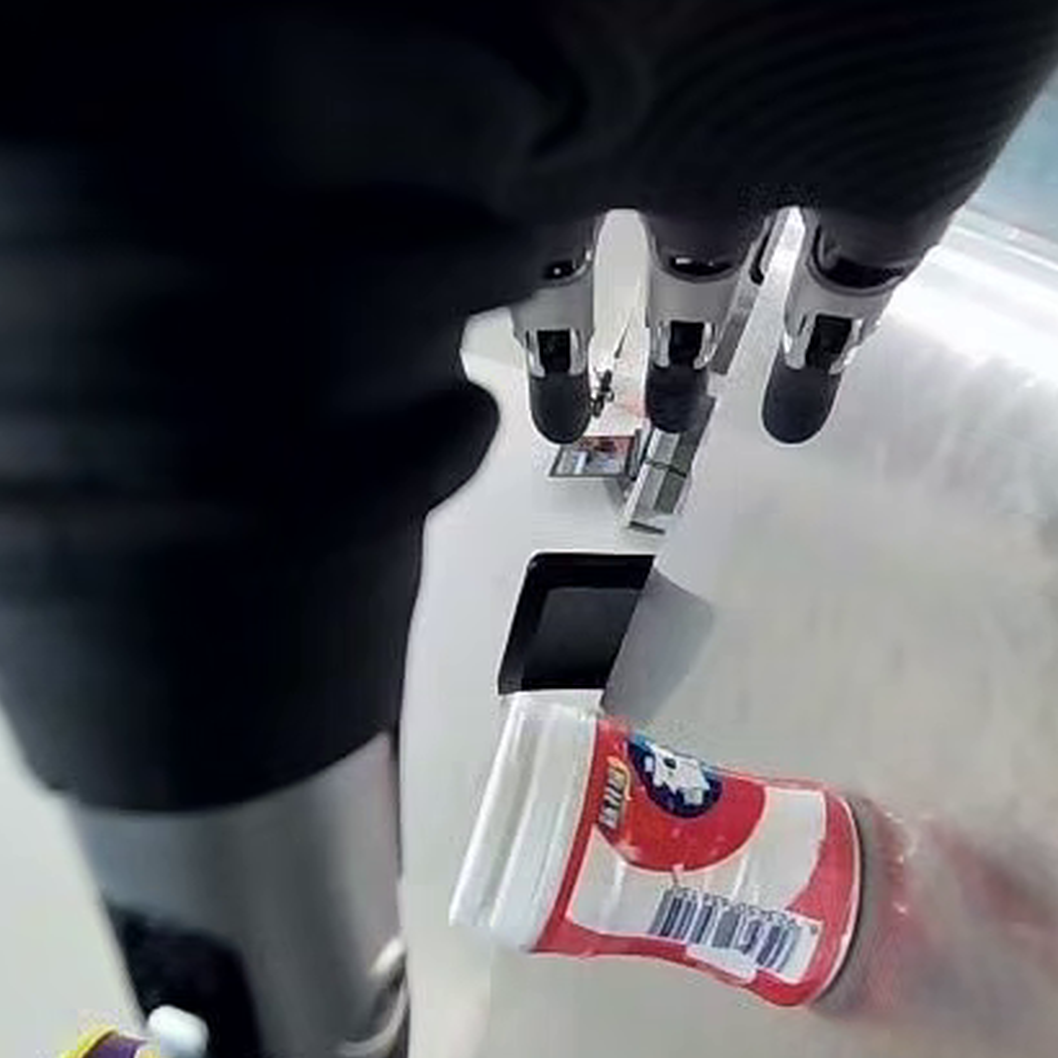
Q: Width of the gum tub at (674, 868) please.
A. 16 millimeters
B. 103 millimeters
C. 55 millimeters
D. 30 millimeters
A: C.
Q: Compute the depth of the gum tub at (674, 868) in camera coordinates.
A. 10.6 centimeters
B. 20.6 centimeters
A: B.
